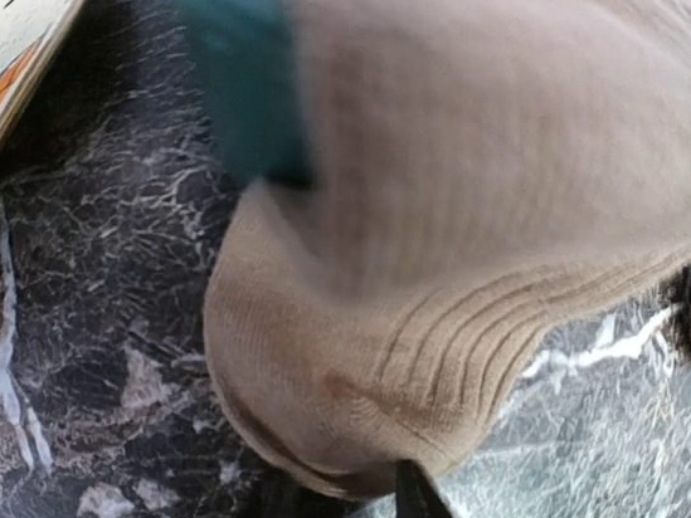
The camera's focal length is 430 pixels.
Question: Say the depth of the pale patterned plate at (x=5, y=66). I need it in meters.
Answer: 0.076 meters

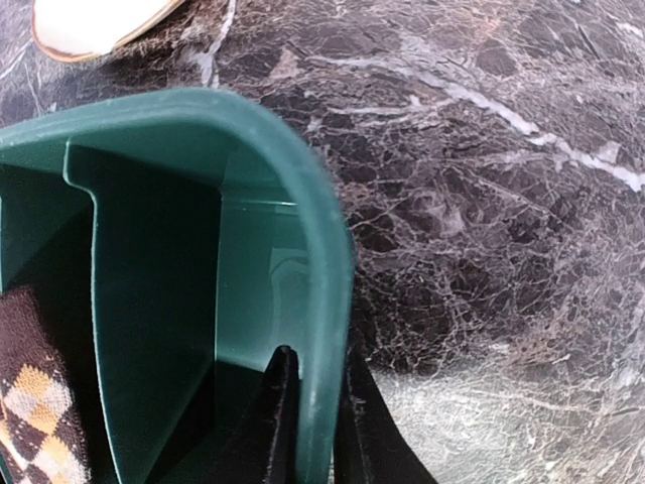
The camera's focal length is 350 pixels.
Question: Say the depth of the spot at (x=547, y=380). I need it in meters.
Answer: 0.113 meters

